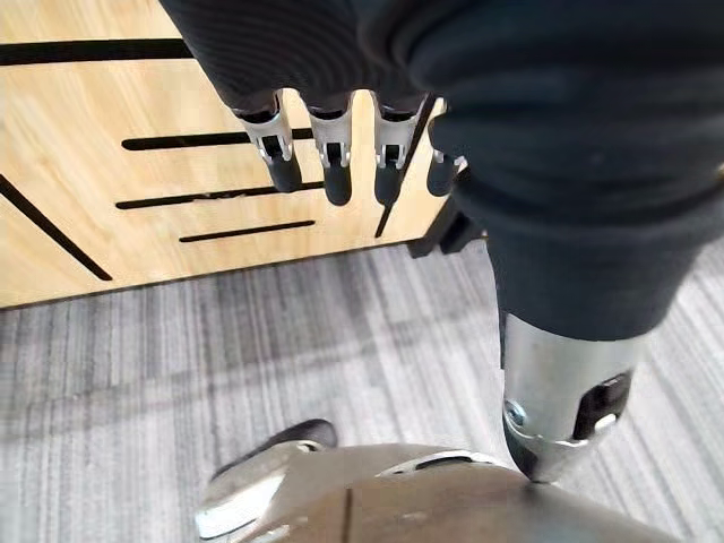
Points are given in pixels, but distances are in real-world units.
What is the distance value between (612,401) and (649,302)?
0.091ft

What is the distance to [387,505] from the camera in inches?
2.92

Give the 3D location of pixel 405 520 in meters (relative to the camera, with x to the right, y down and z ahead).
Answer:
(0.009, 0.060, 0.086)

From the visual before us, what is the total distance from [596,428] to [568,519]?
0.02 m

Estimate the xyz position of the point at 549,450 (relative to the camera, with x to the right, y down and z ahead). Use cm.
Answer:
(4.3, 4.1, 8.3)

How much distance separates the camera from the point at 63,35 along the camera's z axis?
192mm

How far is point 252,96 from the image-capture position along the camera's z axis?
0.10m

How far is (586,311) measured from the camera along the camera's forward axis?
0.200 ft

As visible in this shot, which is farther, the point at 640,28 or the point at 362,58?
the point at 362,58

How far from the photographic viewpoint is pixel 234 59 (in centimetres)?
7.8

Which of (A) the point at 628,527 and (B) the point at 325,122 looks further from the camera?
(B) the point at 325,122

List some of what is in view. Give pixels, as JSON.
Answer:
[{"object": "slotted light-wood panel", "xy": [103, 126]}]

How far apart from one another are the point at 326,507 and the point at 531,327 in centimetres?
6.2

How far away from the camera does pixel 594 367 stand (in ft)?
0.22

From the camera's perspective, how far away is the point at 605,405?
7.2 centimetres

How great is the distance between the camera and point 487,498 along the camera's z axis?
3.53 inches

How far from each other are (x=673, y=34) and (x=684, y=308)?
0.93 m

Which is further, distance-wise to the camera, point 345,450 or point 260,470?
point 260,470
